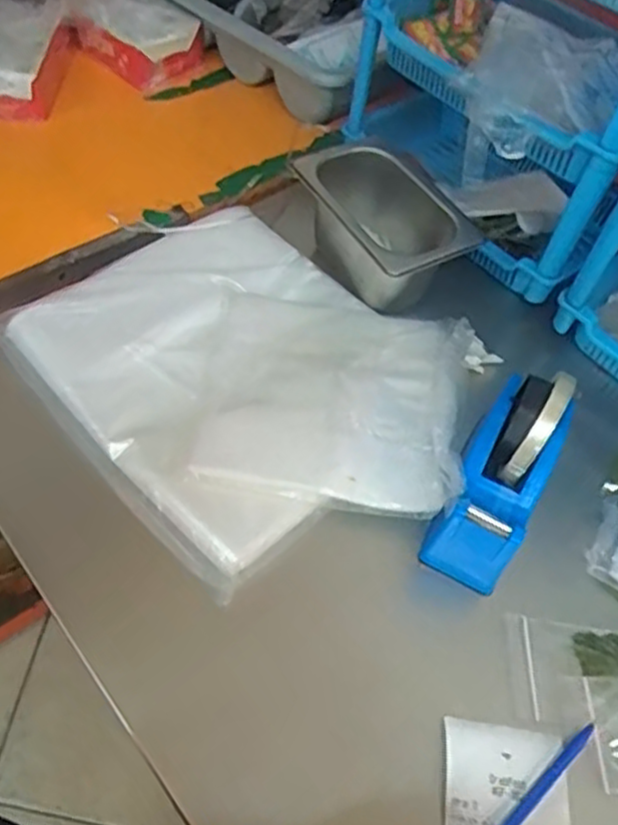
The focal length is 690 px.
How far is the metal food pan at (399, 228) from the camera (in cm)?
68.2
